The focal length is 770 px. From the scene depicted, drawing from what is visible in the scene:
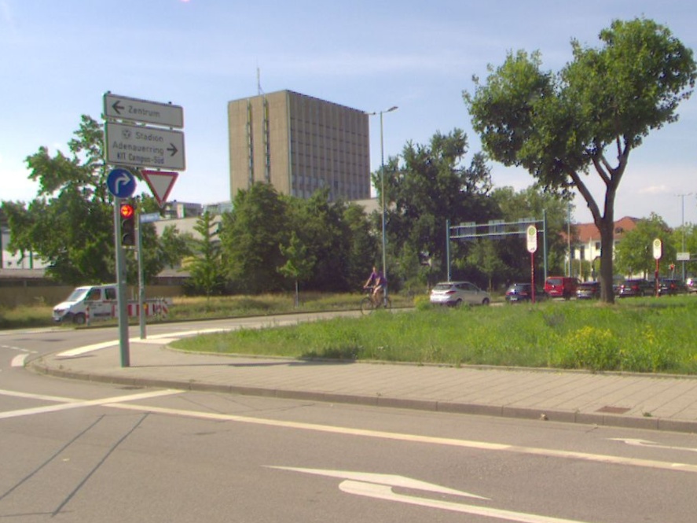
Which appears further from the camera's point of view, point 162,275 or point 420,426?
point 162,275

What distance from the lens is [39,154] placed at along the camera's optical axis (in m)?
58.3

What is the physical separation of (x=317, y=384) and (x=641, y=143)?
20.8m

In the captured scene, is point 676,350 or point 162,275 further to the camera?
point 162,275

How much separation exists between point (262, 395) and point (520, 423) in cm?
471

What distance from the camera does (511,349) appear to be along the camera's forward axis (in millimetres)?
13957

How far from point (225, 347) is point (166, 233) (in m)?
48.9

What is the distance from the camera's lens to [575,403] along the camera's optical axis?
9.40 meters

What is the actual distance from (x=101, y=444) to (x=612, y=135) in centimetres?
2538

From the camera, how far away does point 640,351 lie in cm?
1169

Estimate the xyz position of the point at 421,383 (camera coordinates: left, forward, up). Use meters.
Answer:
(-1.15, 11.80, -1.81)

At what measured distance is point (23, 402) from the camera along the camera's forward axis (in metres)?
12.2

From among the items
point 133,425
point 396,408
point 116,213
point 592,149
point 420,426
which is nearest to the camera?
point 420,426

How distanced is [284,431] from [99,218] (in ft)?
170

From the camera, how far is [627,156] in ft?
92.4

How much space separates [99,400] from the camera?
39.9ft

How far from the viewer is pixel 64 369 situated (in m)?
16.4

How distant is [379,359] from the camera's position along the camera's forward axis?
580 inches

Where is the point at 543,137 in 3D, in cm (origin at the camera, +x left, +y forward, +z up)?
(-701, 2714, 429)

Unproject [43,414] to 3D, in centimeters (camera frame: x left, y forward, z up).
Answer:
(395, 1078, -196)

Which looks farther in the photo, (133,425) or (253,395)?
(253,395)

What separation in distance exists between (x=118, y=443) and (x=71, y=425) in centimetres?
175

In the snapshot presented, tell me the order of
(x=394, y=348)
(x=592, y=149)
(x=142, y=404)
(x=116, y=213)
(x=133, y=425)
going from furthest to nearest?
(x=116, y=213) → (x=592, y=149) → (x=394, y=348) → (x=142, y=404) → (x=133, y=425)
